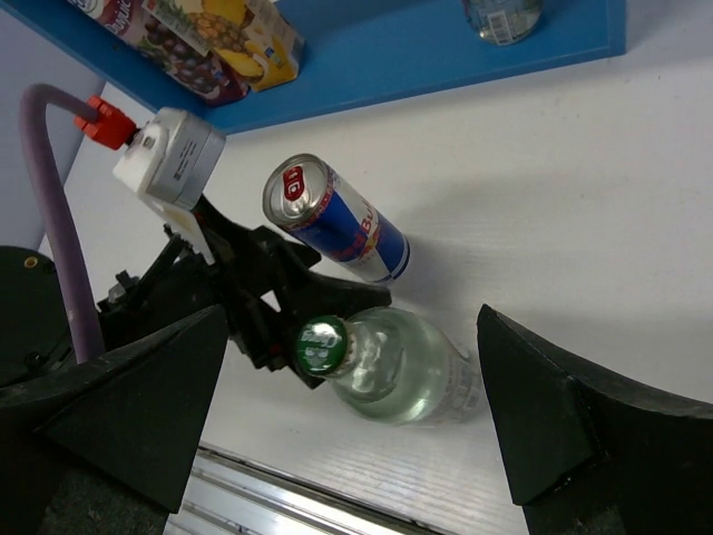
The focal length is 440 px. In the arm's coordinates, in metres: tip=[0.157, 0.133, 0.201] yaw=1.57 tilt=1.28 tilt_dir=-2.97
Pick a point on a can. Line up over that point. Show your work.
Can: at (308, 200)
Going straight down, the gripper lands at: (439, 354)
Offset right in the image ~ -0.075 m
Offset up in the image ~ 0.099 m
Image right, in the arm's axes = (cos(yaw), sin(yaw)) = (cos(1.57), sin(1.57)) = (0.001, 1.000)
Image up, in the arm's axes = (-sin(yaw), cos(yaw)) = (-1.000, 0.001)
Move = offset right * image right + offset up * image up = -0.075 * (0.001, 1.000) + 0.099 * (-1.000, 0.001) = (-0.099, -0.075) m
Goal = tip + move = (0.157, 0.133) + (-0.099, -0.075) = (0.058, 0.058) m
Length of the move = sqrt((-0.099)**2 + (-0.075)**2) = 0.124 m
Lined up before moving (within 0.02 m)? 0.124 >= 0.02, so no
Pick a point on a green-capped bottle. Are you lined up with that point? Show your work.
Green-capped bottle: at (394, 368)
Going straight down, the gripper lands at: (439, 354)
Offset right in the image ~ -0.016 m
Offset up in the image ~ -0.008 m
Image right, in the arm's axes = (cos(yaw), sin(yaw)) = (cos(1.57), sin(1.57)) = (0.001, 1.000)
Image up, in the arm's axes = (-sin(yaw), cos(yaw)) = (-1.000, 0.001)
Move = offset right * image right + offset up * image up = -0.016 * (0.001, 1.000) + (-0.008) * (-1.000, 0.001) = (0.008, -0.016) m
Goal = tip + move = (0.157, 0.133) + (0.008, -0.016) = (0.165, 0.117) m
Length of the move = sqrt(0.008**2 + (-0.016)**2) = 0.018 m
Lined up (within 0.02 m)? 0.018 < 0.02, so yes
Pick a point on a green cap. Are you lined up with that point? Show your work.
Green cap: at (323, 339)
Going straight down, the gripper lands at: (439, 354)
Offset right in the image ~ -0.036 m
Offset up in the image ~ 0.002 m
Image right, in the arm's axes = (cos(yaw), sin(yaw)) = (cos(1.57), sin(1.57)) = (0.001, 1.000)
Image up, in the arm's axes = (-sin(yaw), cos(yaw)) = (-1.000, 0.001)
Move = offset right * image right + offset up * image up = -0.036 * (0.001, 1.000) + 0.002 * (-1.000, 0.001) = (-0.002, -0.036) m
Goal = tip + move = (0.157, 0.133) + (-0.002, -0.036) = (0.155, 0.097) m
Length of the move = sqrt((-0.002)**2 + (-0.036)**2) = 0.036 m
Lined up (within 0.02 m)? 0.036 >= 0.02, so no
